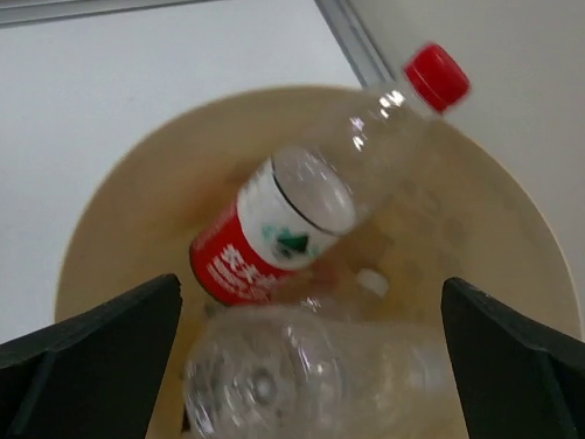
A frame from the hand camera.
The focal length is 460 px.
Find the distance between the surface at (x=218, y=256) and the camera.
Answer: Around 0.271 m.
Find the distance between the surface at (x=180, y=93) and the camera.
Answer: Around 0.567 m.
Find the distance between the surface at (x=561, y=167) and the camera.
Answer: Around 0.382 m.
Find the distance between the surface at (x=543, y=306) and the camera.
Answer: Around 0.229 m.
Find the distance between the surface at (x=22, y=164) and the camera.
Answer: Around 0.504 m.
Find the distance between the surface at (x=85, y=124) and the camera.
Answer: Around 0.536 m.
